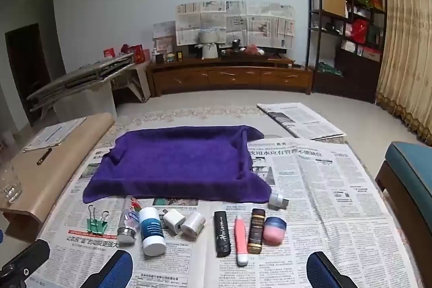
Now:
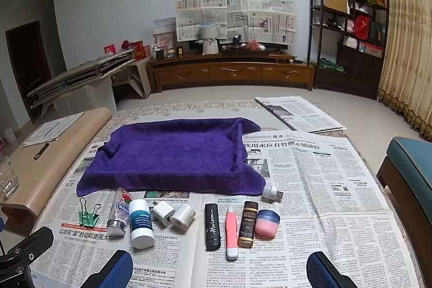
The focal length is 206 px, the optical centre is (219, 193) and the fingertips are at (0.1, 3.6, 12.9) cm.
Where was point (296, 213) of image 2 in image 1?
[301, 220]
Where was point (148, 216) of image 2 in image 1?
[159, 224]
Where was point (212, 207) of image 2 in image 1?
[221, 215]
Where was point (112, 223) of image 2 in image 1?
[122, 231]
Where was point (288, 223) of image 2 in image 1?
[294, 229]
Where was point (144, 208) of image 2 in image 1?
[154, 216]
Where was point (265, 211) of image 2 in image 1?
[272, 218]
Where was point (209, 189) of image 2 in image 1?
[217, 197]
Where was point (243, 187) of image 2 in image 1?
[250, 195]
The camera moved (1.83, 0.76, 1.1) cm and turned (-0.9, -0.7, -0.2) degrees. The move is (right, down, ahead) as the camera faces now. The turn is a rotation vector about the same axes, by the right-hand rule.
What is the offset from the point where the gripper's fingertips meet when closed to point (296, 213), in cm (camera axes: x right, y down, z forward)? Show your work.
Match in image 1: (301, 220)
Lens distortion: small
Without the rotation = (301, 220) rotated by (0.9, 0.7, 0.2) degrees = (304, 217)
Parallax in x = 304 - 296 = 8 px, too small to triangulate
Estimated depth ≈ 32.3 cm
Right of the camera ≈ 12.7 cm
Down from the camera ≈ 3.3 cm
Offset = (right, down, depth) - fingertips = (12.7, 3.3, 32.3) - (0.1, 3.6, 12.9) = (12.6, -0.3, 19.4) cm
Between the fingers? no
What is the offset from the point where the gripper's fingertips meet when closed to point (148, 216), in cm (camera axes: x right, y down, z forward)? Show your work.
Match in image 1: (159, 224)
Lens distortion: small
Without the rotation = (159, 224) rotated by (0.9, 0.7, 0.2) degrees = (162, 220)
Parallax in x = 162 - 148 = 14 px
Pixels from centre = 162 - 219 = -57 px
Depth = (focal length × move right - pixels from centre × move ahead) / parallax = (206 × 1.83 - (-57) × 1.1) / 14 = (376.98 - (-62.7)) / 14 = 439.68 / 14 = 31.4 cm
Right of the camera ≈ -11.3 cm
Down from the camera ≈ 3.7 cm
Offset = (right, down, depth) - fingertips = (-11.3, 3.7, 31.4) - (0.1, 3.6, 12.9) = (-11.4, 0.1, 18.5) cm
Between the fingers? no
